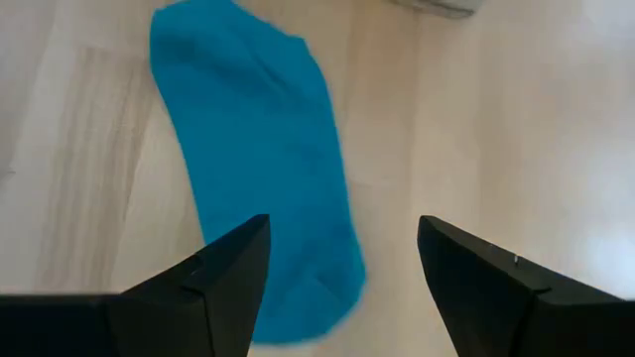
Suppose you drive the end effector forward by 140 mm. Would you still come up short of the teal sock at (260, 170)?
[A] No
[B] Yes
A
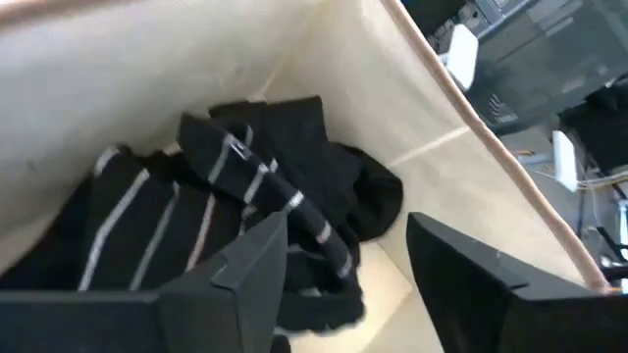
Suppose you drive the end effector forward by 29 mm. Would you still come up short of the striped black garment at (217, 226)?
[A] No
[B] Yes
B
